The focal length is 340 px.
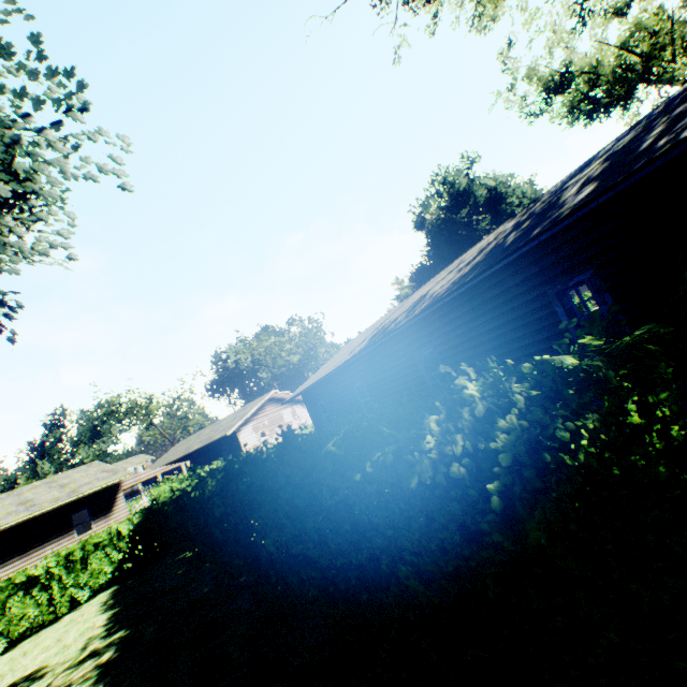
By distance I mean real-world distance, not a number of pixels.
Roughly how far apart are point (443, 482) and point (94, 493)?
95.4 ft

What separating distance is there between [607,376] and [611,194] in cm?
457

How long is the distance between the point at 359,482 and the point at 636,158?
639cm

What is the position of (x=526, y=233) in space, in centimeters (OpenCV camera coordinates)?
(375, -225, 704)

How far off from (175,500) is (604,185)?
1306 cm

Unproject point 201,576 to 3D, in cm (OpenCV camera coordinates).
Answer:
(-444, 729, 1072)

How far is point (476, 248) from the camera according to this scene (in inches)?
515

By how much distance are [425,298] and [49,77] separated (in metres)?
13.1

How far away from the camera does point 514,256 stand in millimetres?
6609

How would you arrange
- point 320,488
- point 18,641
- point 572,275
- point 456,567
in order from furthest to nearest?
point 18,641, point 572,275, point 320,488, point 456,567

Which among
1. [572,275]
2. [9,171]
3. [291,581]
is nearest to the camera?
[291,581]

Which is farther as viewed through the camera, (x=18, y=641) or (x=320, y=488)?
(x=18, y=641)

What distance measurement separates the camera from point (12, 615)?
12008 millimetres

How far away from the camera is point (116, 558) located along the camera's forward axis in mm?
14703

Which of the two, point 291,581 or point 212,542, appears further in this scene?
point 212,542

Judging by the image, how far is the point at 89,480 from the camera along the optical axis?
78.9ft

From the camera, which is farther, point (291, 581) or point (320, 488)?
point (291, 581)

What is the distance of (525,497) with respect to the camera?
89.7 inches

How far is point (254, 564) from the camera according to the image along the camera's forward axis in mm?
6934

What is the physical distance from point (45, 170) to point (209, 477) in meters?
10.3

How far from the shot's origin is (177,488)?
1112cm

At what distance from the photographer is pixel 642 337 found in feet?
6.31

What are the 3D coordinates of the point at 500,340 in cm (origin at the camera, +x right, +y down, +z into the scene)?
(404, -7, 883)
